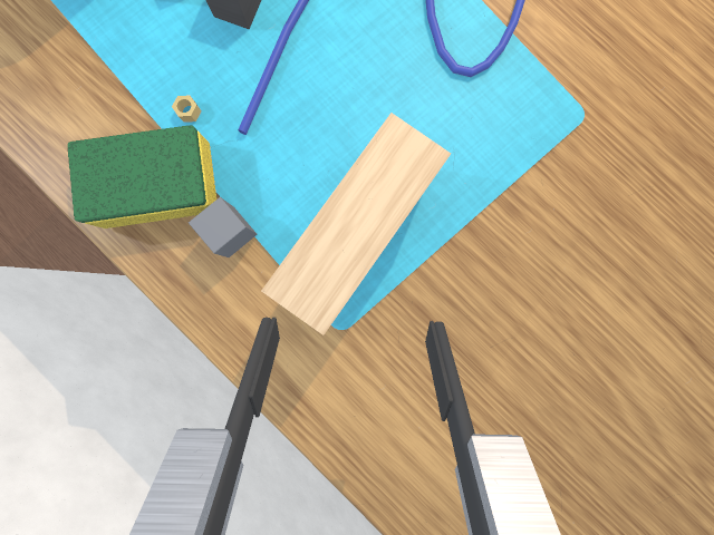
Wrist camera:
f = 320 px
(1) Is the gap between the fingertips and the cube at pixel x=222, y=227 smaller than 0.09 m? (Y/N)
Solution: N
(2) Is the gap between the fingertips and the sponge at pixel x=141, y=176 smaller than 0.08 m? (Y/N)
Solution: N
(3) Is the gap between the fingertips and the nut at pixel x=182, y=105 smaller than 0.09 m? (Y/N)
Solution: N
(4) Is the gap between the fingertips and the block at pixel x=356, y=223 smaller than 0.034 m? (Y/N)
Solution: N
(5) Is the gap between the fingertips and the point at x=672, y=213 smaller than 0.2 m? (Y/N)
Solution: N
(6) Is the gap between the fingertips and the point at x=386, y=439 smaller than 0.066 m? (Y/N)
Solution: N
